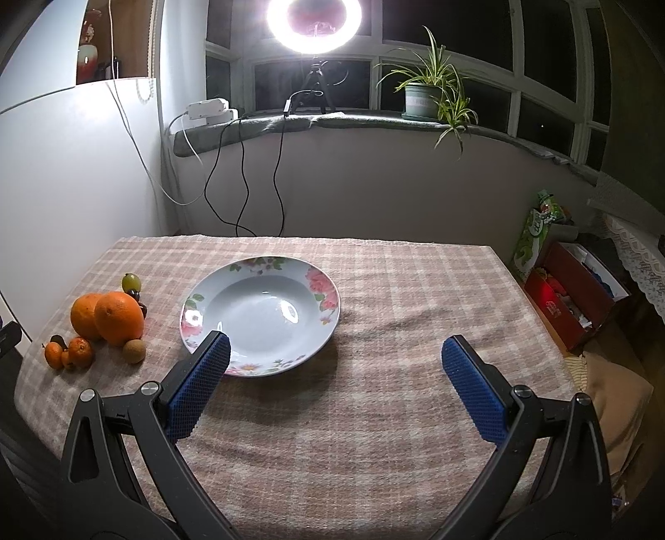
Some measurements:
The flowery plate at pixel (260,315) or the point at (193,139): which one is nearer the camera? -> The flowery plate at pixel (260,315).
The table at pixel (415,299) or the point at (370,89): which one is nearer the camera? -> The table at pixel (415,299).
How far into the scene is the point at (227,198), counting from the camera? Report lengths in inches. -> 26.7 inches.
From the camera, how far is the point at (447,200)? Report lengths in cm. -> 67.8 centimetres.
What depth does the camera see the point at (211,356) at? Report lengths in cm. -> 8.8 centimetres.
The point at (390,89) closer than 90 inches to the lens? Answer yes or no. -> Yes.
